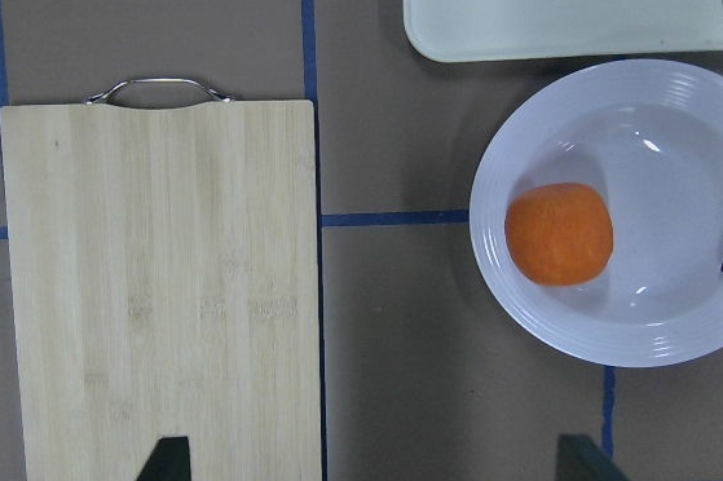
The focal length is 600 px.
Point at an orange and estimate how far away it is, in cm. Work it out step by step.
Position in the image: (558, 224)
Edges: (506, 234), (612, 234)
Span in the image = 612 - 506 = 106 px
Real span: about 7.7 cm
Distance from the camera = focal length * real span / span in the image = 600 * 7.7 / 106 = 43.6 cm
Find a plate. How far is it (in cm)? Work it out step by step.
Position in the image: (638, 129)
Edges: (600, 65), (600, 362)
Span in the image = 362 - 65 = 297 px
Real span: about 22.6 cm
Distance from the camera = focal length * real span / span in the image = 600 * 22.6 / 297 = 45.7 cm
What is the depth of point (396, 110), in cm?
47.0
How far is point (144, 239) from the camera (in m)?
0.465
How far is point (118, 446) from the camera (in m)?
0.487
